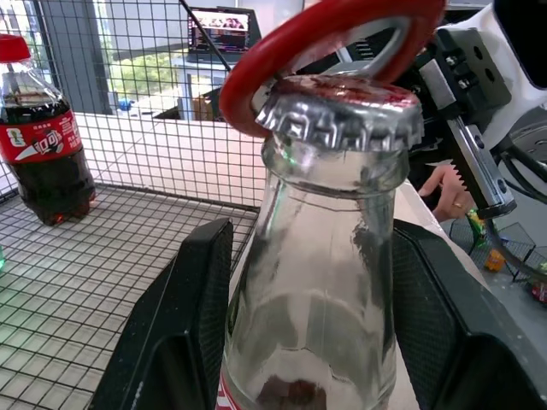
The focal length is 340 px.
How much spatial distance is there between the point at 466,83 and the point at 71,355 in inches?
9.88

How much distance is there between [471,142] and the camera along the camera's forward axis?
12.8 centimetres

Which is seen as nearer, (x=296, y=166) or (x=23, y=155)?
(x=296, y=166)

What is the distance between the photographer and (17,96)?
0.258 metres

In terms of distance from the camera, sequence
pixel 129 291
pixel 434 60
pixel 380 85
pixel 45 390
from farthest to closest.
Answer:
pixel 129 291 > pixel 45 390 > pixel 434 60 > pixel 380 85

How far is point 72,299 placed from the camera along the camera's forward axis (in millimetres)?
242

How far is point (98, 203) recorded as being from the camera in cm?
35.6

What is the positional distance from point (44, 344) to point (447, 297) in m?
0.240

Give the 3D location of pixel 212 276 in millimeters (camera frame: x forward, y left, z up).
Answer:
(75, 14, -15)

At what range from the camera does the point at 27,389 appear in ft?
0.609

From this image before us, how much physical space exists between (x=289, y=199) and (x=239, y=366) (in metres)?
0.049

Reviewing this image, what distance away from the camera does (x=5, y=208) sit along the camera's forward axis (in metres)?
0.334

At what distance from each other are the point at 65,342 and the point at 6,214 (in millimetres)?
190

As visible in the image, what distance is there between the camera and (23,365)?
19.8cm

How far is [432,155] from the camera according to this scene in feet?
0.473

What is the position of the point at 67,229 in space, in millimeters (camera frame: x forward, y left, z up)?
(316, 195, -21)

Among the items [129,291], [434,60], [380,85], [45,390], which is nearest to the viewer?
[380,85]

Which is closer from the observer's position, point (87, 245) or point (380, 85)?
point (380, 85)

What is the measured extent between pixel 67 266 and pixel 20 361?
87 mm

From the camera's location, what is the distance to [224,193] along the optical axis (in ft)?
1.255

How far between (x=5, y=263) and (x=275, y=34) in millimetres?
313

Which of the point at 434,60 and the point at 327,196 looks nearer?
the point at 327,196

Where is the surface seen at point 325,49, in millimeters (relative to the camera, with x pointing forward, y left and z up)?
(61, -9, 29)
